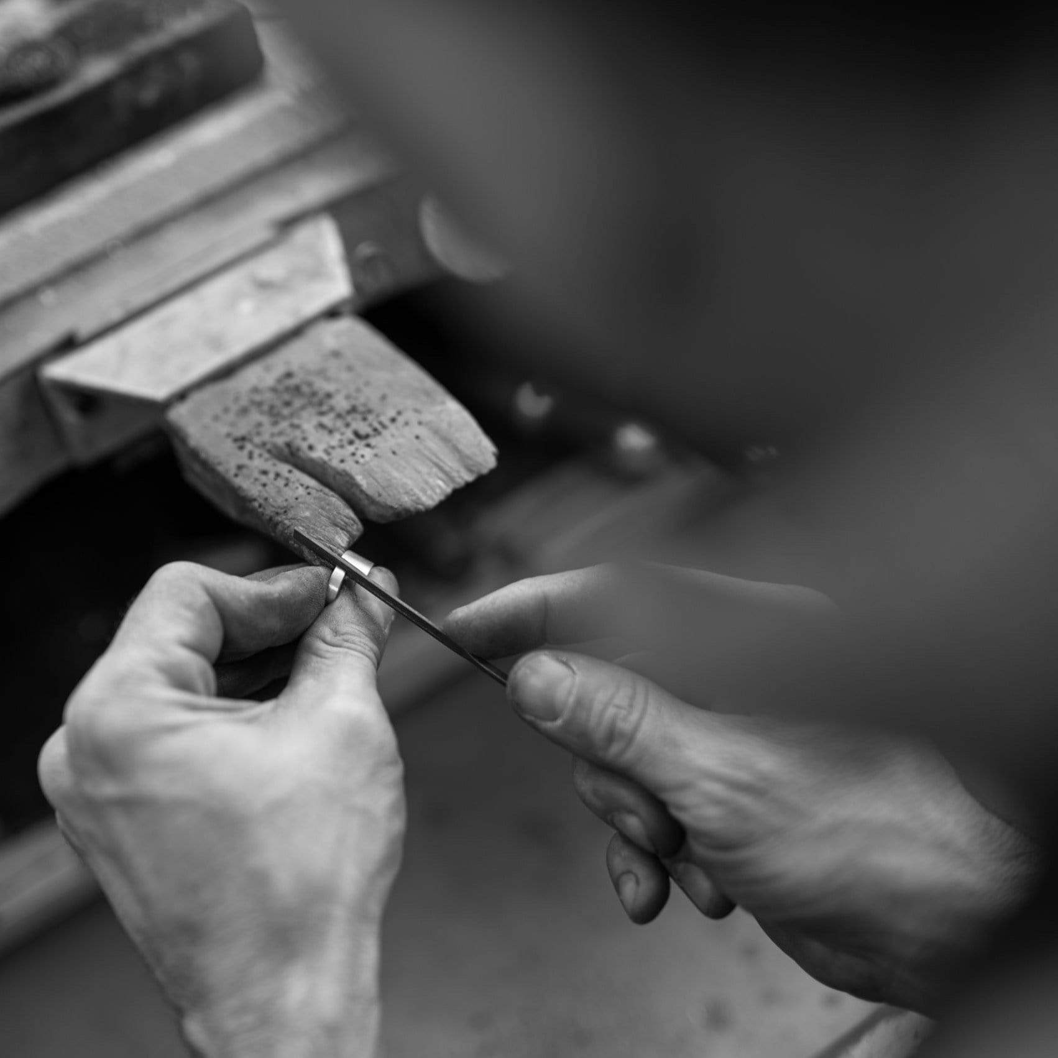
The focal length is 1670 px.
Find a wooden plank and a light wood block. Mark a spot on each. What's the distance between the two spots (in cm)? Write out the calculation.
Wooden plank: at (328, 438), depth: about 43.9 cm
Light wood block: at (215, 322), depth: about 48.5 cm
Offset across the image: about 5.3 cm
Depth offset = 48.5 - 43.9 = 4.6 cm
Distance = sqrt(offset across the image^2 + depth offset^2) = sqrt(5.3^2 + 4.6^2) = 7.0 cm
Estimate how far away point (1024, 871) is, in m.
0.418
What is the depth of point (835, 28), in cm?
32.0
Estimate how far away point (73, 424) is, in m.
0.496
